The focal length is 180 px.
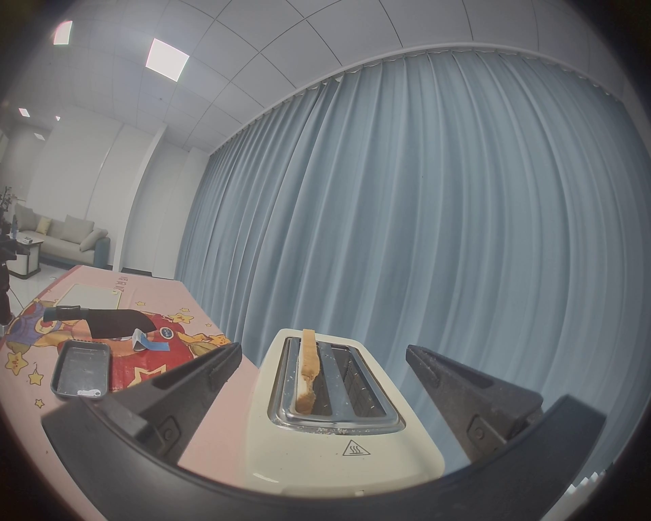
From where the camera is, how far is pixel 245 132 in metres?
2.116

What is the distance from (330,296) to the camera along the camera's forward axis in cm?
82.5

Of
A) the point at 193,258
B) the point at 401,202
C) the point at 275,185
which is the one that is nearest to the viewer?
the point at 401,202

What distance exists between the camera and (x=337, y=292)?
800 mm

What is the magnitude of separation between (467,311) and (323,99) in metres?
1.801

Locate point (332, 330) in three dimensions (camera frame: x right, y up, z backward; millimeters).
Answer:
(30, -323, -786)

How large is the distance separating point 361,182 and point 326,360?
0.843m

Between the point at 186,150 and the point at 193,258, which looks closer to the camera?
the point at 193,258

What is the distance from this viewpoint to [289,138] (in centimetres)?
134.1

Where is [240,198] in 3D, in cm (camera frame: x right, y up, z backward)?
(-84.0, 60.6, -157.3)

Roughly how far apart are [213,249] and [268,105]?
1.934 m

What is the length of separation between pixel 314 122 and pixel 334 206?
2.785ft

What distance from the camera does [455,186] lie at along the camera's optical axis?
59.5cm

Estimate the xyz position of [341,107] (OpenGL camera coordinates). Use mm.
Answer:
(118, 1151, -1065)

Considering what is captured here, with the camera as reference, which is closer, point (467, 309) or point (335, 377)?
point (335, 377)

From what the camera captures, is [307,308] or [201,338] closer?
[201,338]

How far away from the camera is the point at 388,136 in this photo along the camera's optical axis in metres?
0.823

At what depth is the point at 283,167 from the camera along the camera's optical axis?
48.72 inches

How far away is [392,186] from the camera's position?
2.500 ft

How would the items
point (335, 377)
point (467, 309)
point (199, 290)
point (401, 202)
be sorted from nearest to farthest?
point (335, 377) < point (467, 309) < point (401, 202) < point (199, 290)

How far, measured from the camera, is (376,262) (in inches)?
28.86

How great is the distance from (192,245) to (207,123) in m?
2.033

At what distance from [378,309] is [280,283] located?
1.956 feet
